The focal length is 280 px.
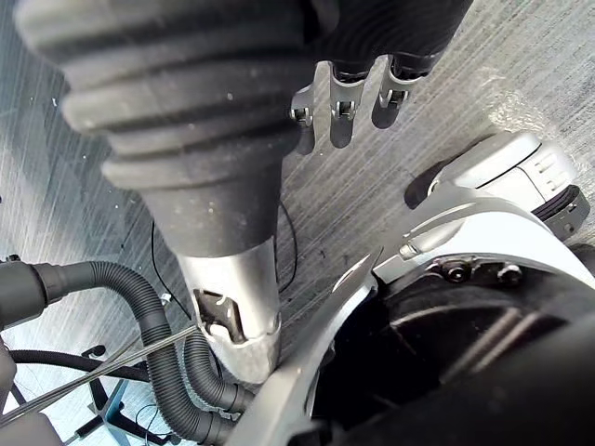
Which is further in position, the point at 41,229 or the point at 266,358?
the point at 41,229

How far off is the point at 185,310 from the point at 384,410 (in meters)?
0.961

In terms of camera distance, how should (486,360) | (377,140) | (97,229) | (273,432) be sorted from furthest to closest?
(97,229)
(377,140)
(486,360)
(273,432)

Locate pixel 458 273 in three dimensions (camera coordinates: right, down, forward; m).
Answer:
(0.065, 0.016, 0.110)

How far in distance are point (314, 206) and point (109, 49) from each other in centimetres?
65.8

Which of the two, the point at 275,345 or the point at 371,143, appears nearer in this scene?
the point at 275,345

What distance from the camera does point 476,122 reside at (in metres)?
0.524

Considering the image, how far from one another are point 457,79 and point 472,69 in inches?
1.06

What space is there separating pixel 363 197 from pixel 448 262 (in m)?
0.541

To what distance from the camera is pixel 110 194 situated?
3.301 feet

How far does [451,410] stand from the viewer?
6.5cm

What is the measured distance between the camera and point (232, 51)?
4.5 cm

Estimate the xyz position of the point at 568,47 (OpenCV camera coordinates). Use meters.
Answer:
(0.457, -0.306, 0.455)

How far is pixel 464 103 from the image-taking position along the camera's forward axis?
20.67 inches

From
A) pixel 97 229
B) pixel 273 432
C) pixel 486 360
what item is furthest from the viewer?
pixel 97 229

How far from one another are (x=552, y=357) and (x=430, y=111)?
0.587 meters

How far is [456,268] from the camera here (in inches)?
4.38

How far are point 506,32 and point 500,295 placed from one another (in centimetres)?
60.8

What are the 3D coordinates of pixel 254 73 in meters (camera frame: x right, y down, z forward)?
(-0.006, -0.027, 0.048)

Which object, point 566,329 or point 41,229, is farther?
point 41,229

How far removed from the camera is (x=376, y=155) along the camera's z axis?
602mm

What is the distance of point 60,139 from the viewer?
1.070 m

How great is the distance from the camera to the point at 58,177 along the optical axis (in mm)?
1113
